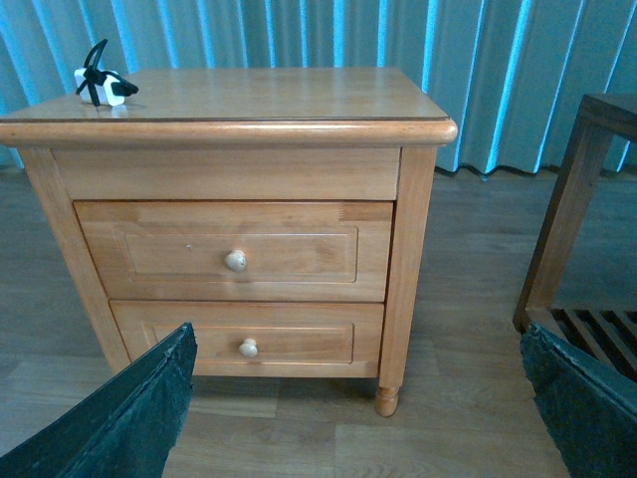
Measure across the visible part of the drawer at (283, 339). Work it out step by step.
True size ≈ 37.2 cm
Endpoints: (122, 337), (380, 341)
Apparent size = √((380 − 122)² + (341 − 337)²) = 258 px
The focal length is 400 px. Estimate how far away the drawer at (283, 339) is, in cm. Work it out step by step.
Depth = focal length × true size ÷ apparent size = 400 × 37.2 ÷ 258 = 57.7 cm
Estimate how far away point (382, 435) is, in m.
0.636
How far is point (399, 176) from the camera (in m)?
0.428
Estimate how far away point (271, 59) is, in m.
1.377
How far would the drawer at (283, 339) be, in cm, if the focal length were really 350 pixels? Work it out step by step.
Depth = focal length × true size ÷ apparent size = 350 × 37.2 ÷ 258 = 50.5 cm
